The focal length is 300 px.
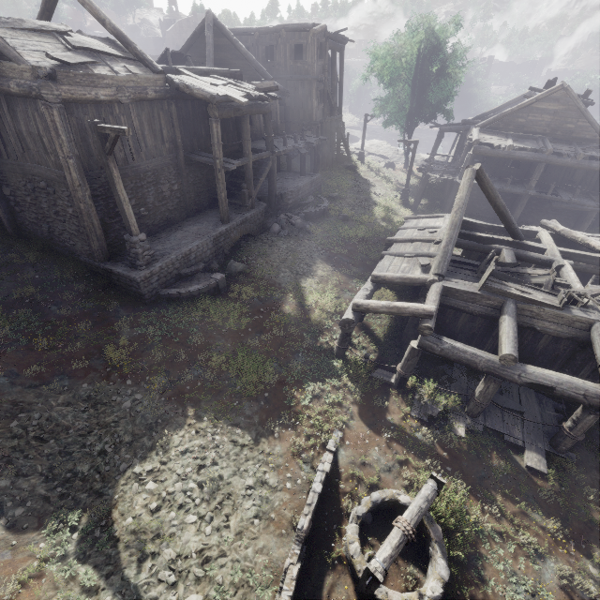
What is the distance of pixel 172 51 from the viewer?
57.2 ft

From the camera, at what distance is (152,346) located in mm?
10078

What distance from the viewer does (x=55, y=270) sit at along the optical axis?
11.7m

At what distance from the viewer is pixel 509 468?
8211 millimetres

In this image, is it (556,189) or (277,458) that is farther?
(556,189)

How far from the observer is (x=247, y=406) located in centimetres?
903

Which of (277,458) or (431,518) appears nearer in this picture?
(431,518)

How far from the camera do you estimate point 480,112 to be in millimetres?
66438

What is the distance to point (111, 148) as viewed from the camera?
898cm

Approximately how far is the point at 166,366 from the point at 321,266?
9115mm

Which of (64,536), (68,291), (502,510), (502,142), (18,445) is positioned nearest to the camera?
(64,536)

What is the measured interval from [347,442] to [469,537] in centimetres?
330

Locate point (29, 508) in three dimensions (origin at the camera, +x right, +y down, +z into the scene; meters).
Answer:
(-5.42, 4.18, 6.01)

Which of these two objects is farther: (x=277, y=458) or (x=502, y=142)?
(x=502, y=142)

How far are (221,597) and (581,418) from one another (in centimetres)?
955

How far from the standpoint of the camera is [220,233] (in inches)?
551

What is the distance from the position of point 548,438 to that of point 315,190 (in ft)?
61.5

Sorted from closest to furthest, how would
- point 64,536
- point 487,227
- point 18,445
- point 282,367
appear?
point 64,536 → point 18,445 → point 282,367 → point 487,227

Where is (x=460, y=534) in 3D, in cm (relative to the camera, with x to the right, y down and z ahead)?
(371, 542, 693)

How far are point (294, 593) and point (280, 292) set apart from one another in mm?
9881

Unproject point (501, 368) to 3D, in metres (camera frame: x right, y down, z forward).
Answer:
(5.59, 1.91, 8.34)

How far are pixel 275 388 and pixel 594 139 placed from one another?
27342 mm

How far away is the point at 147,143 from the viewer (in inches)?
487
